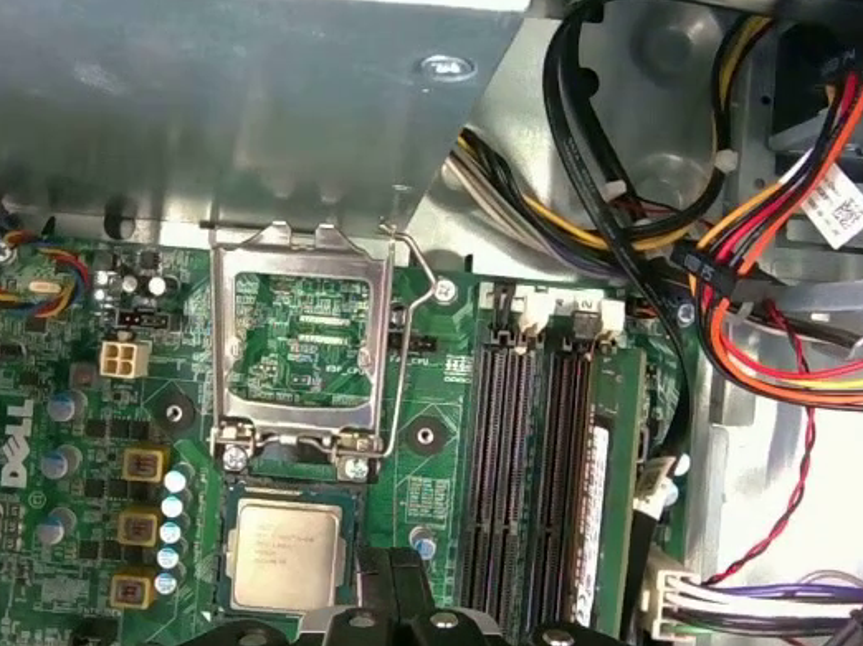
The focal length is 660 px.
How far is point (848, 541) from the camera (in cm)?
20.9
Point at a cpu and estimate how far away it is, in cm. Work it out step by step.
Location: (290, 554)
Endpoints: (227, 552), (344, 561)
Size in pixels = sqrt((344 - 227)^2 + (561 - 552)^2) = 117 px
Actual size ≈ 3.4 cm
Distance from the camera = focal length * actual size / size in pixels = 660 * 3.4 / 117 = 19.2 cm
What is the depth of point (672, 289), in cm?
18.7
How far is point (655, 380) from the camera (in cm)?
19.7
